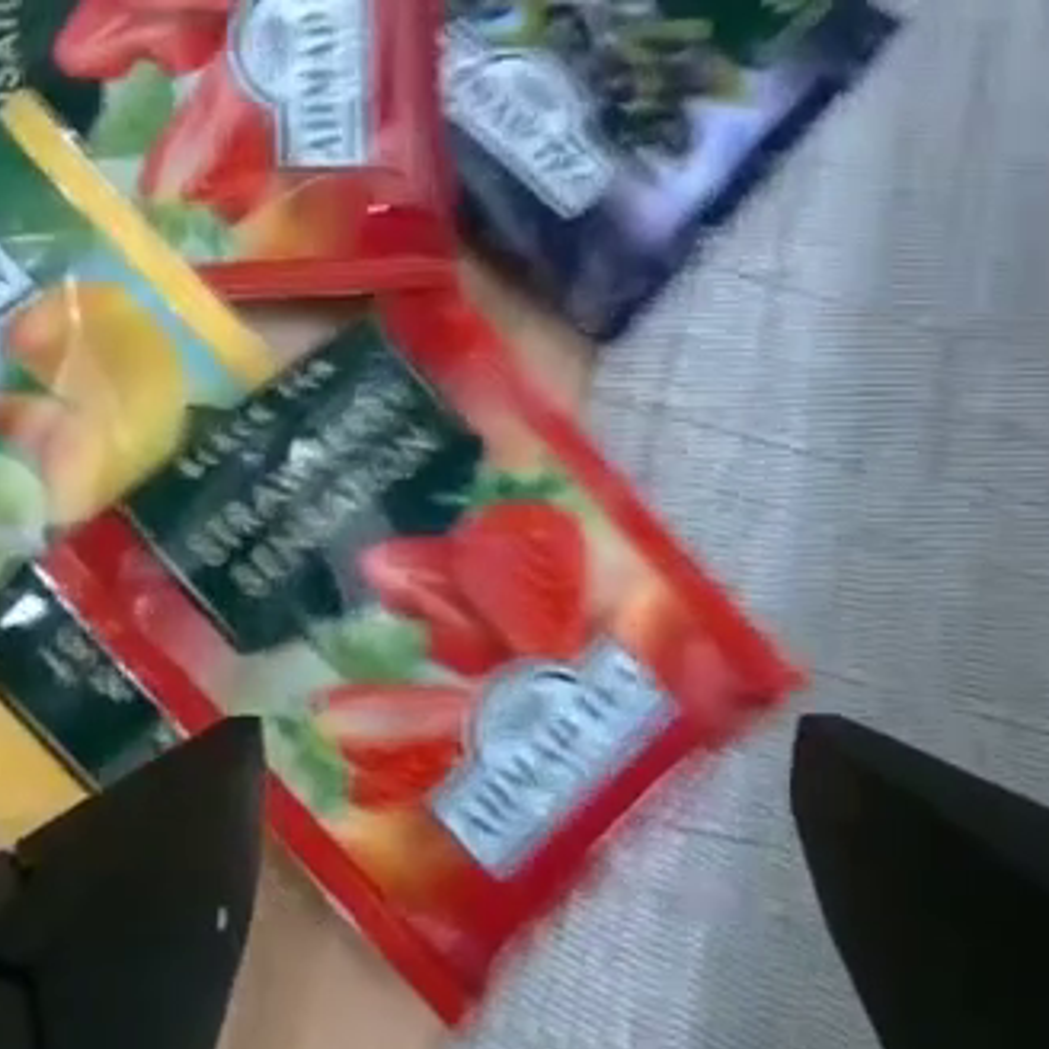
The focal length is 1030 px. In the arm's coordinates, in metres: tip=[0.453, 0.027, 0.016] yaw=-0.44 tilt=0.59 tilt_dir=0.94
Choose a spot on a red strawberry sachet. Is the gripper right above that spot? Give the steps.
Red strawberry sachet: at (433, 654)
Going straight down, the gripper lands at: (522, 760)
Error right in the image ≈ -0.011 m
Error up in the image ≈ 0.014 m
Image right, in the arm's axes = (cos(yaw), sin(yaw)) = (cos(-0.44), sin(-0.44)) = (0.905, -0.426)
Image up, in the arm's axes = (-sin(yaw), cos(yaw)) = (0.426, 0.905)
Move = error right × image right + error up × image up = -0.011 × (0.905, -0.426) + 0.014 × (0.426, 0.905) = (-0.004, 0.017) m
New position = tip + move = (0.453, 0.027) + (-0.004, 0.017) = (0.449, 0.044) m
Distance to move = √((-0.004)² + 0.017²) = 0.017 m
Lined up (within 0.02 m)? 0.017 < 0.02, so yes
